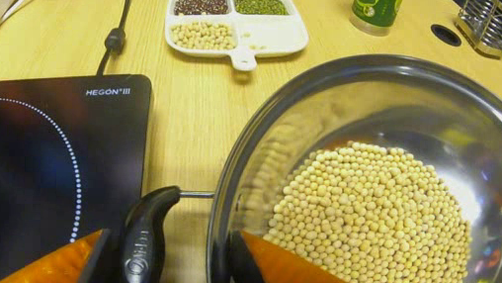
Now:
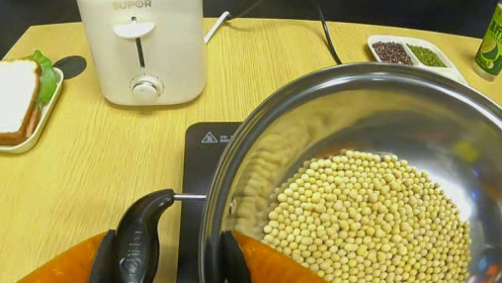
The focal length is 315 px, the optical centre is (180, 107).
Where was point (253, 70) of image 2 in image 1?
[24, 38]
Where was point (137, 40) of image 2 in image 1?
out of view
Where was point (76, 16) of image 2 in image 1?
out of view
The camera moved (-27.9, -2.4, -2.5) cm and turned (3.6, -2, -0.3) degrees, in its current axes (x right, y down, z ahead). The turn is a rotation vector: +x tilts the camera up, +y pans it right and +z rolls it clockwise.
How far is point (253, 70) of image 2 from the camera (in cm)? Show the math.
In image 1: (24, 38)
Lens distortion: too large to triangulate
Estimated depth ~ 39.7 cm
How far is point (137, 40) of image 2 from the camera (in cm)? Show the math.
In image 1: out of view, so can't triangulate
Estimated depth ~ 28.1 cm
